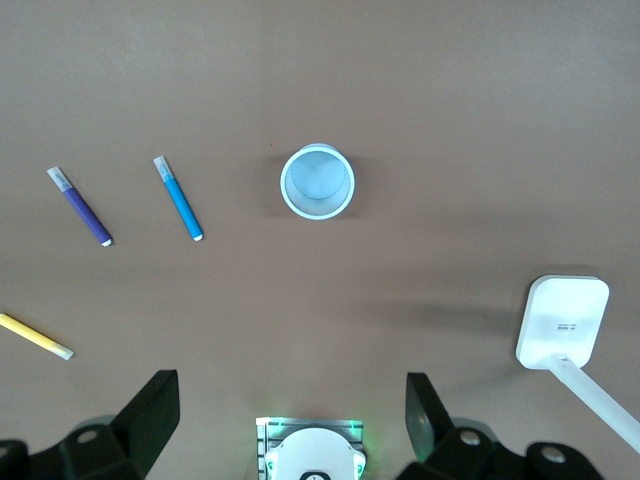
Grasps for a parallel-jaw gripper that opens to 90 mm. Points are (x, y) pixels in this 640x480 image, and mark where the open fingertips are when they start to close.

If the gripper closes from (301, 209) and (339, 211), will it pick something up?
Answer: No

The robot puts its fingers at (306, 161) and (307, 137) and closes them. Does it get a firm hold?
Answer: Yes

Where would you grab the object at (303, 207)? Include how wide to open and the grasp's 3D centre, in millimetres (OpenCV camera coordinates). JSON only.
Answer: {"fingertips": [[275, 174], [296, 176]], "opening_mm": 27, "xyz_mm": [-47, -85, 499]}

